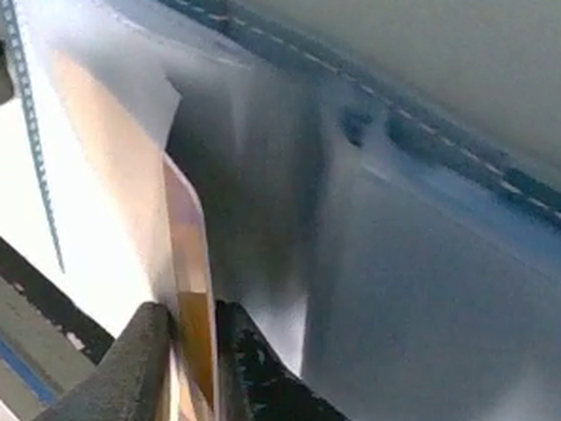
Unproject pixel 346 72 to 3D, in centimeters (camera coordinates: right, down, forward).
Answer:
(0.8, -1.6, 9.8)

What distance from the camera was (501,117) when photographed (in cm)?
8.9

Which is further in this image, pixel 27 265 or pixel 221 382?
pixel 27 265

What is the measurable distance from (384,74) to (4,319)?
227 mm

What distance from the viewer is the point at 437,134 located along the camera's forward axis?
0.093 metres

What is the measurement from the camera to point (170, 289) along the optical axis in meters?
0.135

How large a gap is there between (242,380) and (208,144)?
3.5cm

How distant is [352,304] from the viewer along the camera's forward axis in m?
0.117

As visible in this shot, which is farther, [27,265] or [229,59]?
[27,265]

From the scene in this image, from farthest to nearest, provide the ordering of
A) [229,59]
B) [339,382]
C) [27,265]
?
[27,265]
[339,382]
[229,59]

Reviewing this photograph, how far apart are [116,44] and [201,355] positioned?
0.162ft

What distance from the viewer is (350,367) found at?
126mm

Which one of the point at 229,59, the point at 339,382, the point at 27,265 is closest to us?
the point at 229,59

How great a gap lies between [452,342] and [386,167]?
0.085 feet

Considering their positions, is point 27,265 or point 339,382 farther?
point 27,265

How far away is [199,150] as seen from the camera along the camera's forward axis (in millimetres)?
121

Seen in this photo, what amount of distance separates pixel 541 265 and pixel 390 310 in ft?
0.089

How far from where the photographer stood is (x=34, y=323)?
258mm

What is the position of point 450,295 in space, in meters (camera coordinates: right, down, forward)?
(0.020, 0.010, 0.101)

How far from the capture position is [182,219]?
12.0 centimetres

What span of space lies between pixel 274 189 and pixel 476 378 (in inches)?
1.43

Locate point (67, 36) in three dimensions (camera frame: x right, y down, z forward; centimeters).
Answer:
(-3.4, -2.8, 12.8)

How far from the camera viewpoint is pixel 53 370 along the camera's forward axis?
274 millimetres
